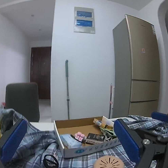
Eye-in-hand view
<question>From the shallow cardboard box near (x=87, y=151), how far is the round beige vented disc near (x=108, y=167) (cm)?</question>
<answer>The distance is about 8.5 centimeters.</answer>
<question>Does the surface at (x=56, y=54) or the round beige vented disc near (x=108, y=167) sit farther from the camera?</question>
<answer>The farther one is the surface at (x=56, y=54).</answer>
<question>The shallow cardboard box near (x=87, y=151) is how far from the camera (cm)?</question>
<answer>The shallow cardboard box near (x=87, y=151) sits about 26.0 centimeters away.</answer>
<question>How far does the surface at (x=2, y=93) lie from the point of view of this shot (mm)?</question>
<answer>Somewhere near 1844 millimeters.</answer>
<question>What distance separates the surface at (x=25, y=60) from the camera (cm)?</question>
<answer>Somewhere near 326.8 centimeters.</answer>
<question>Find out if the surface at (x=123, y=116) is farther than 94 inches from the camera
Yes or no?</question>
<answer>no</answer>
